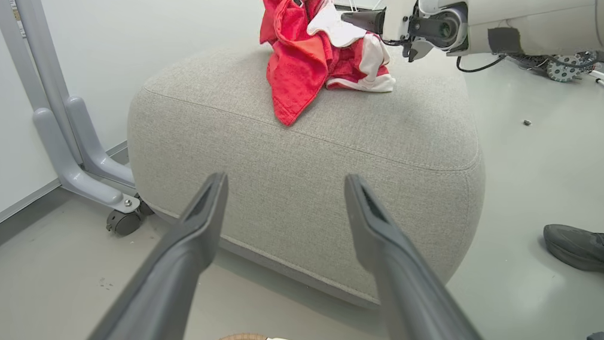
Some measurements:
In the actual world, the shoe at [582, 249] is how far from the surface at [436, 197]? (Use "NOT_FOUND" if it's out of view.)
606 mm
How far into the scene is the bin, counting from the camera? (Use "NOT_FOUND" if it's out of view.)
NOT_FOUND
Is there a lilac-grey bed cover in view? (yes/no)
no
